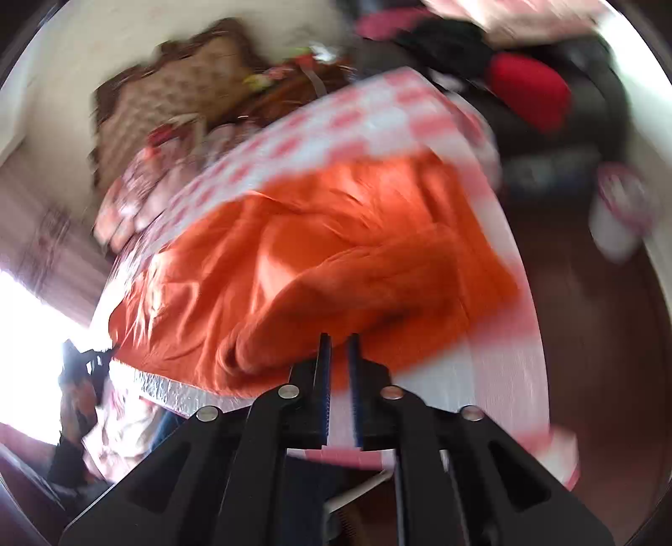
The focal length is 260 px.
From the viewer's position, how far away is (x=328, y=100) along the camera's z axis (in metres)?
0.432

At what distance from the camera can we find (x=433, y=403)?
12.8cm

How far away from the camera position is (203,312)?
0.881 feet

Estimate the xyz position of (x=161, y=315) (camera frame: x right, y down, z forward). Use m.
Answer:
(-0.263, 0.055, 0.319)

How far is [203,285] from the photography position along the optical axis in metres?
0.272

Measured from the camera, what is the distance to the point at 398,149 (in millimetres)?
252

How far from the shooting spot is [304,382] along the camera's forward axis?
8.5 cm

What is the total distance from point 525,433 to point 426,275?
0.357 feet

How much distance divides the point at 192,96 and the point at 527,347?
1.810m

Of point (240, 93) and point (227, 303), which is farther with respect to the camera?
point (240, 93)

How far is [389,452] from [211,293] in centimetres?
24.1

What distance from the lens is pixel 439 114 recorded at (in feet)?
0.831

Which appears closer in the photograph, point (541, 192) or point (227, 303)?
point (227, 303)

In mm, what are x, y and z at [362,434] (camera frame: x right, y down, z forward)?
(7, 45, 65)

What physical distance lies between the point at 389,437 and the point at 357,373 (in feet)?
0.100

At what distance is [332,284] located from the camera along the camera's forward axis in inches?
5.36

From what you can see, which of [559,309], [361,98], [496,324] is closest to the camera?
[496,324]
